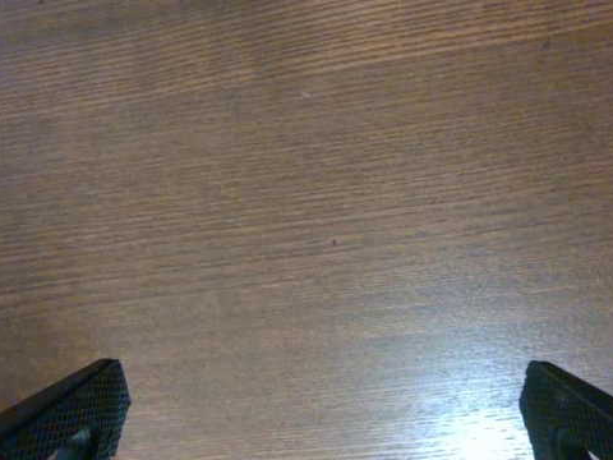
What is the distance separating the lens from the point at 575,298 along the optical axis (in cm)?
21.2

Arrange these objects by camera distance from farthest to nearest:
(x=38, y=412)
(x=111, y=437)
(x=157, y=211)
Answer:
(x=157, y=211) > (x=111, y=437) > (x=38, y=412)

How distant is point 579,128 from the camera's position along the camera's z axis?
0.202m

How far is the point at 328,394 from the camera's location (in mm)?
229

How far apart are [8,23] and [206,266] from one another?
163 mm

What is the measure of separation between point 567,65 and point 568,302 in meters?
0.120

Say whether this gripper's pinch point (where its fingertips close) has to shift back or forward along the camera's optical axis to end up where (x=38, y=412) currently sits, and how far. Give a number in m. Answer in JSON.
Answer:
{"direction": "back", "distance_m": 0.025}

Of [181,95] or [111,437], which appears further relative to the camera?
[181,95]

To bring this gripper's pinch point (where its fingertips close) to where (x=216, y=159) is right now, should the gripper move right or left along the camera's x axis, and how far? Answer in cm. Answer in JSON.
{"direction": "left", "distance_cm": 5.0}

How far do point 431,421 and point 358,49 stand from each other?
20.2cm

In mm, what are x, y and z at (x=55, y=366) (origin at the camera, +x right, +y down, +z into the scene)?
(-143, 78, 240)

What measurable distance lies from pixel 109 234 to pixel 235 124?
92 millimetres

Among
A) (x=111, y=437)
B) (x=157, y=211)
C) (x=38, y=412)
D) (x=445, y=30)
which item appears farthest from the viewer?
(x=157, y=211)

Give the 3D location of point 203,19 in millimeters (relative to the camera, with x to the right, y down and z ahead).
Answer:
(-52, -107, 211)

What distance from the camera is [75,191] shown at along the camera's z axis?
8.92 inches

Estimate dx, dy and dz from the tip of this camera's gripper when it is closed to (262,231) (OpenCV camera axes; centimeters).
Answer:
(-2.6, -3.3, 12.6)

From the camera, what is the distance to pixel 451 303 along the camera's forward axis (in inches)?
8.56

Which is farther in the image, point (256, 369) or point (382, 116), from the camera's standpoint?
point (256, 369)

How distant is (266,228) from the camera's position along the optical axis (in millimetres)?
220

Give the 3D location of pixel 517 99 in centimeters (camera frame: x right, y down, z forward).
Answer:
(10.6, -6.6, 20.3)

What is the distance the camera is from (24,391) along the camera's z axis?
0.798 feet

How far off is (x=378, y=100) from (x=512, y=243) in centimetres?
10.1

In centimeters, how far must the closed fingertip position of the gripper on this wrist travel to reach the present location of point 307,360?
13.8

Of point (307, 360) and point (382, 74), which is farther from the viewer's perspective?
point (307, 360)

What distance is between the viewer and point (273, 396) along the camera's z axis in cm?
23.1

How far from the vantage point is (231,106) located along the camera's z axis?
21.5 centimetres

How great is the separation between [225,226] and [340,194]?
0.207 ft
